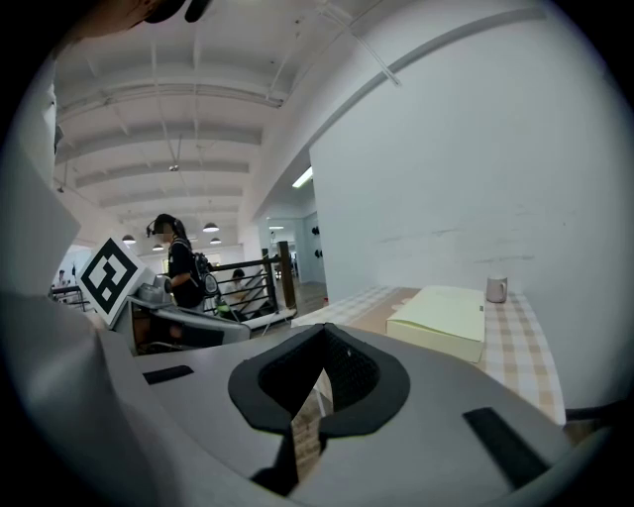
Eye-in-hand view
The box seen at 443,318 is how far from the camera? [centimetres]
29.6 centimetres

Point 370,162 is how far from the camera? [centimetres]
86.8 centimetres

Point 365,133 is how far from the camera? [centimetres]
85.2 centimetres

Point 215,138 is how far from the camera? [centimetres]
213.0 centimetres

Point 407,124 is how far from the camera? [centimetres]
61.7 centimetres

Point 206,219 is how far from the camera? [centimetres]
478.1 centimetres

